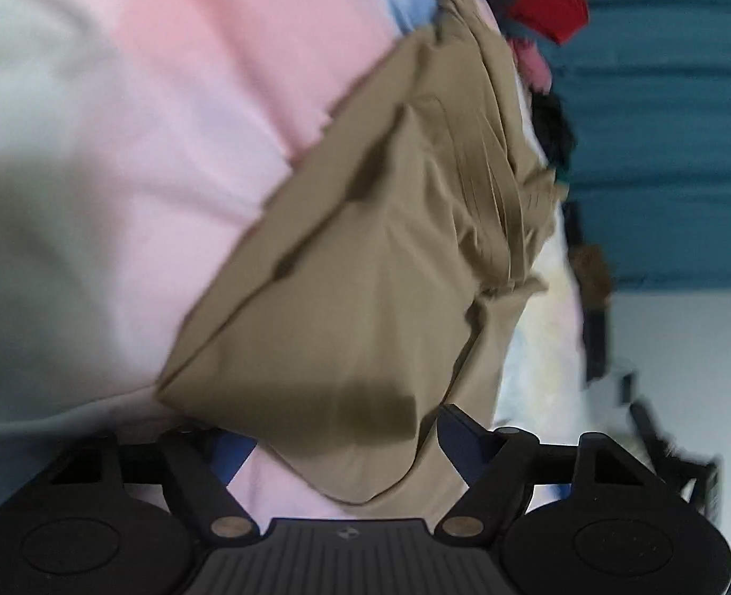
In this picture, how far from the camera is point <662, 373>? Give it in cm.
154 cm
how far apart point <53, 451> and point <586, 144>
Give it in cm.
196 cm
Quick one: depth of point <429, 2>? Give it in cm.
26 cm
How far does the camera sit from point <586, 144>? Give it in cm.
152 cm
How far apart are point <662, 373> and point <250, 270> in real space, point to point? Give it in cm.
209 cm
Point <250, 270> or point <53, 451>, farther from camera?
point <250, 270>
